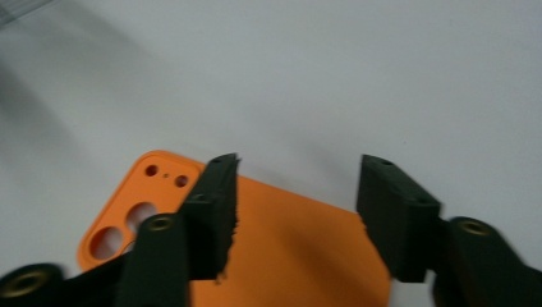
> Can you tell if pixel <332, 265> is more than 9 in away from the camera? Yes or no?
No.
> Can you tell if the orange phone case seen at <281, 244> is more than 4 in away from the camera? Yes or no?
Yes.
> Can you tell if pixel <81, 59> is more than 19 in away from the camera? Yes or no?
No.
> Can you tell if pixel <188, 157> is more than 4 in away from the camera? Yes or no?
Yes.
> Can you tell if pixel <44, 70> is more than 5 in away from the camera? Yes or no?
Yes.
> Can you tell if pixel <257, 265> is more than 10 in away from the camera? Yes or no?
No.
